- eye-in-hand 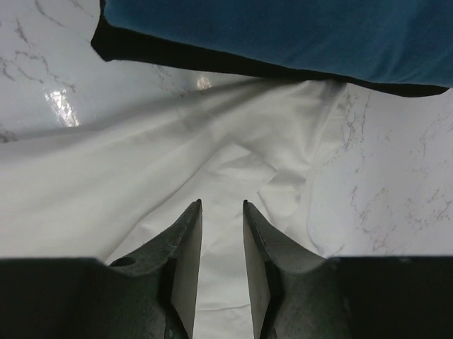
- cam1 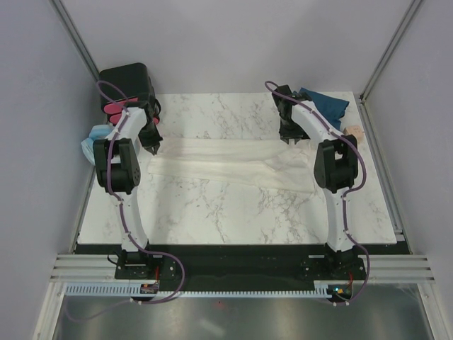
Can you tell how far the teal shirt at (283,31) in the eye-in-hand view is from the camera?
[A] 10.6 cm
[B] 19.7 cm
A
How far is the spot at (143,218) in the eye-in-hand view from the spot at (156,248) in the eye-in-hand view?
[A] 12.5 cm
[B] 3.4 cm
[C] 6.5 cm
A
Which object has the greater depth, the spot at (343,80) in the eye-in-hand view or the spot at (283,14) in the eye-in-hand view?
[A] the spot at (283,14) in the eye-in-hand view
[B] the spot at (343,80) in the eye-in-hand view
B
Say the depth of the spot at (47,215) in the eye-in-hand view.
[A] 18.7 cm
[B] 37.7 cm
A
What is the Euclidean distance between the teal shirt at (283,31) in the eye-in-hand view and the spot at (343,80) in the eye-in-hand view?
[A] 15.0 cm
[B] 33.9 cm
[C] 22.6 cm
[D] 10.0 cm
D
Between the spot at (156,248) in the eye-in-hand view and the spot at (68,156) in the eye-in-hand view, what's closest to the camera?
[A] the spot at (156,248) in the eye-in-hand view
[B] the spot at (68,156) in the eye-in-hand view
A
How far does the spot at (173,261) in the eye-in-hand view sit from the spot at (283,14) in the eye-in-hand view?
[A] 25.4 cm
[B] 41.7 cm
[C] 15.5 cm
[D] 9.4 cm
D
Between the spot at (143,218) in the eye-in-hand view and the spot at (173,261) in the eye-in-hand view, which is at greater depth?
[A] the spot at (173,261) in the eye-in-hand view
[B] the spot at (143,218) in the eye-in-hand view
B
